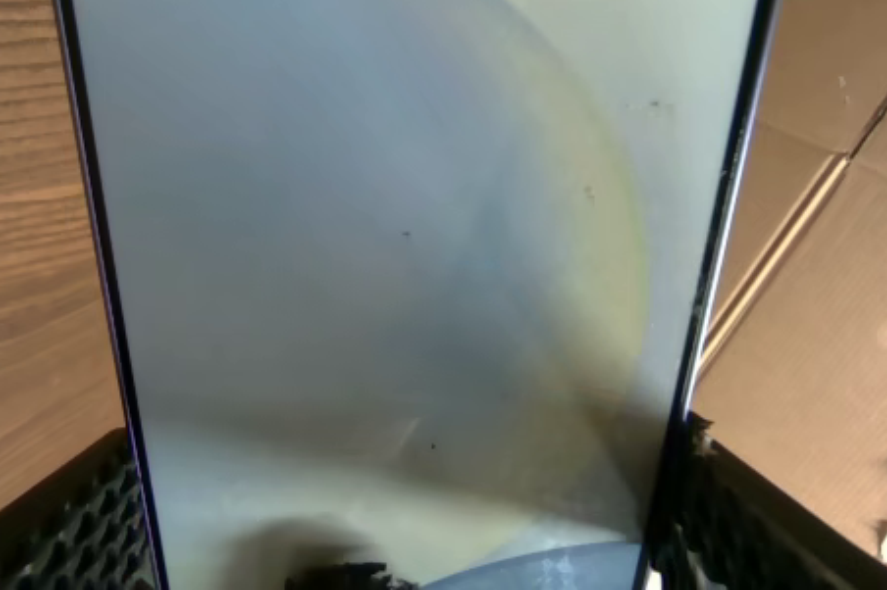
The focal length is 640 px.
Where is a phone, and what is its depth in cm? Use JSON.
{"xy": [417, 77], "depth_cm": 6.7}
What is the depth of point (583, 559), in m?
0.092
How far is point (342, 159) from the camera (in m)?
0.070
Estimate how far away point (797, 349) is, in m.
0.795
